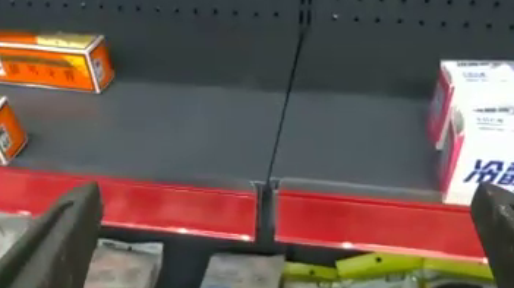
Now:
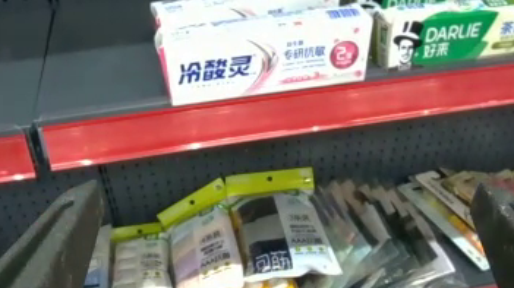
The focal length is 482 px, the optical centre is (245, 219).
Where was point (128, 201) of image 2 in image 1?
hidden
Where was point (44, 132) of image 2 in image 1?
[279, 196]
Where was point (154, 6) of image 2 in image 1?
[446, 66]
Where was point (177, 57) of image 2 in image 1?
[477, 151]
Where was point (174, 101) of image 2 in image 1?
[449, 198]
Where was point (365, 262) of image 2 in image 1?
out of view
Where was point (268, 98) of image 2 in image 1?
out of view
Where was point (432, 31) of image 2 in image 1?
out of view
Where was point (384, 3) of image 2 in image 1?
out of view
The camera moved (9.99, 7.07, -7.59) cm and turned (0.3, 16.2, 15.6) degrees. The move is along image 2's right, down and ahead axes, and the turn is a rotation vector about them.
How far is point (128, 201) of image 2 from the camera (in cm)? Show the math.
In image 1: hidden, so can't triangulate
Depth ≈ 87.0 cm
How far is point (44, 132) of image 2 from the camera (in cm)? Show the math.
In image 1: (279, 196)
Lens distortion: small
With the camera's turn undone = (279, 196) rotated by (-0.3, -16.2, -15.6) degrees = (135, 208)
Disparity in x = 135 − 44 = 91 px
Pixels from centre = 135 − 245 = -110 px
Depth = (focal length × move right − pixels from centre × move ahead) / disparity = (482 × 9.99 − (-110) × (-7.59)) / 91 = (4815.18 − 834.9) / 91 = 3980.28 / 91 = 43.7 cm
